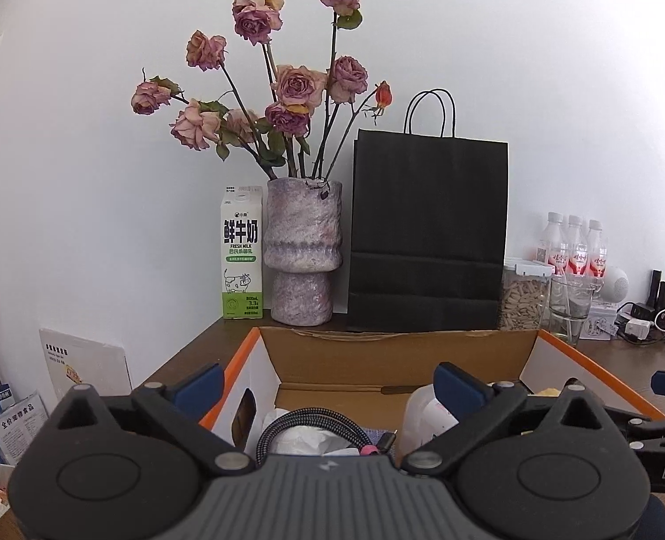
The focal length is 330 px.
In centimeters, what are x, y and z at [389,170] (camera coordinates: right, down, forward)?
(8.9, -15.8, 50.0)

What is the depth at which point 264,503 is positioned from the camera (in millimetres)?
45

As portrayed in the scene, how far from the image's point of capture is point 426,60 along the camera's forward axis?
54.6cm

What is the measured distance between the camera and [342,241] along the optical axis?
564mm

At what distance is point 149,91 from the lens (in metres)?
0.403

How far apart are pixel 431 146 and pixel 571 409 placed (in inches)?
19.30

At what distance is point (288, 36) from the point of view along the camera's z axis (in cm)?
55.9

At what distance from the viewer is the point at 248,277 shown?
55.5 cm

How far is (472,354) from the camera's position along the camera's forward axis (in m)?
0.334

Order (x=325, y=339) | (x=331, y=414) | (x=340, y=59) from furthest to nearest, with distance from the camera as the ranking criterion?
(x=340, y=59), (x=325, y=339), (x=331, y=414)

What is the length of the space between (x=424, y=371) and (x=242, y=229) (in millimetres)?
370

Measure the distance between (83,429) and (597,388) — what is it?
35.1 cm

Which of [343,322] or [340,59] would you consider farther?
[343,322]

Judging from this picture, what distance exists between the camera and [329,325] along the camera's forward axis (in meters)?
0.553

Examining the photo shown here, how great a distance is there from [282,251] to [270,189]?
0.104m

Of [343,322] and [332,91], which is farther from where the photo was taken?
[343,322]

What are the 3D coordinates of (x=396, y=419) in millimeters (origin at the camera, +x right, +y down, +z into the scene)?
(62, 143, 290)

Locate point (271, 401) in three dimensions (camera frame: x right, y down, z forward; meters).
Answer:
(-0.059, 0.125, 0.293)

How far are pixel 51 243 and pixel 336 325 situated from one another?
0.856 m

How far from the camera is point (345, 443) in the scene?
0.224 metres

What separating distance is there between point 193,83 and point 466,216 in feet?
2.027

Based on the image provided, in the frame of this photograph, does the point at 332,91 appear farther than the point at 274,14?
Yes

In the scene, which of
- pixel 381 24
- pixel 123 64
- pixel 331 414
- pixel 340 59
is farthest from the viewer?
pixel 123 64
